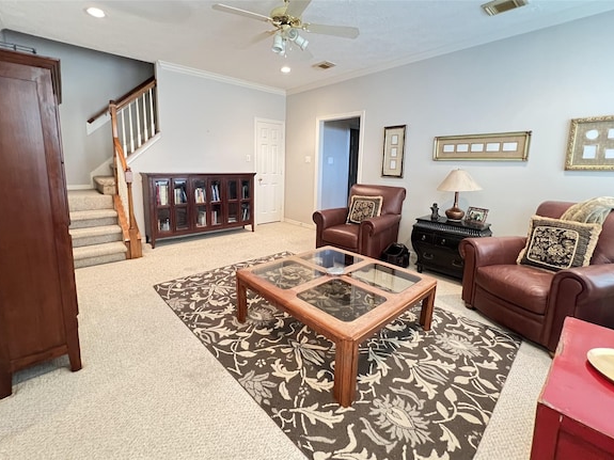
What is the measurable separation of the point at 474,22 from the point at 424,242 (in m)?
2.21

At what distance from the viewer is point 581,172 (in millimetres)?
2850

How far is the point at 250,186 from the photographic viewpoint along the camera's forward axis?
206 inches

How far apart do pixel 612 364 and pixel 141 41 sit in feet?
15.7

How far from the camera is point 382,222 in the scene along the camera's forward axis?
3537 millimetres

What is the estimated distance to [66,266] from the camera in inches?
65.2

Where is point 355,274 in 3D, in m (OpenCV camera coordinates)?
(0.36, 0.34, 2.34)

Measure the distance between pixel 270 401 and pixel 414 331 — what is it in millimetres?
1234

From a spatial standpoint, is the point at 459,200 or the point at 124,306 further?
the point at 459,200

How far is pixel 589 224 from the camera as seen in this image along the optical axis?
232 centimetres

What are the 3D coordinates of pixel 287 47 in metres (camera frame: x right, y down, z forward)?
(-0.23, -2.13, 3.55)

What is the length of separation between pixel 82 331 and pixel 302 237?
11.0 ft

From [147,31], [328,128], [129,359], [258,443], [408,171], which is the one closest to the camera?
[258,443]

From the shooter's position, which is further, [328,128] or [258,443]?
[328,128]

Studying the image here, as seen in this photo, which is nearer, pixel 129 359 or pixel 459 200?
pixel 129 359

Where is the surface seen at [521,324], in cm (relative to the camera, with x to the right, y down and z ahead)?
(151, 67, 218)

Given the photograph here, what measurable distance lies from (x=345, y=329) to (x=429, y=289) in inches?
34.7

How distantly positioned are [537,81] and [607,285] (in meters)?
2.16

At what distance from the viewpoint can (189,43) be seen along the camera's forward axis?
3610 mm

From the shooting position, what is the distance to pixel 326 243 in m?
3.87

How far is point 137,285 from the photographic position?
296cm

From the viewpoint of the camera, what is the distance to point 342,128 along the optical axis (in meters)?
5.94

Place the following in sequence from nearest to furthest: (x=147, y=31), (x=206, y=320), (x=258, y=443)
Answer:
1. (x=258, y=443)
2. (x=206, y=320)
3. (x=147, y=31)
